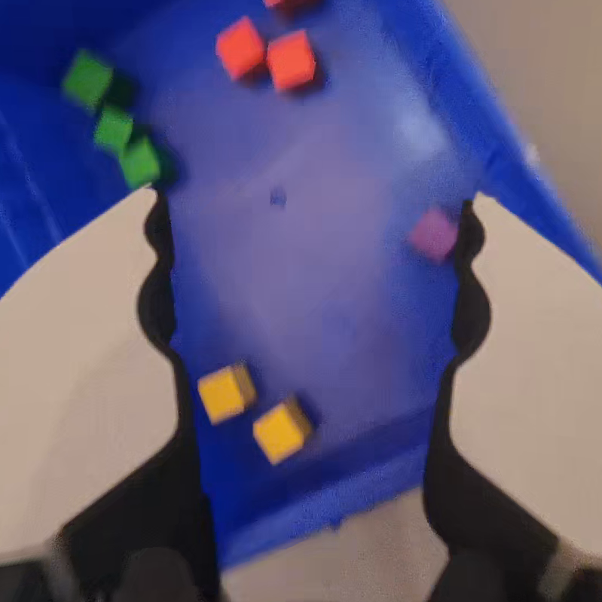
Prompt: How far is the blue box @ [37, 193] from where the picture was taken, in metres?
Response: Maybe 0.304 metres.

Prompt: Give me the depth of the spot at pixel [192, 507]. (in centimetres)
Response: About 8.2 centimetres from the camera.

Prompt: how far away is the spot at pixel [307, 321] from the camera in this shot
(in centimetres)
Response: Roughly 32.1 centimetres.

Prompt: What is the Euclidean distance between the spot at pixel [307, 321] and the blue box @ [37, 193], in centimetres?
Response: About 15.0 centimetres apart.

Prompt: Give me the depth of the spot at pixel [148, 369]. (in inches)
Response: Depth: 3.3 inches.

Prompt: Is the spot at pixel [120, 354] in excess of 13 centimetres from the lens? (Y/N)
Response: N

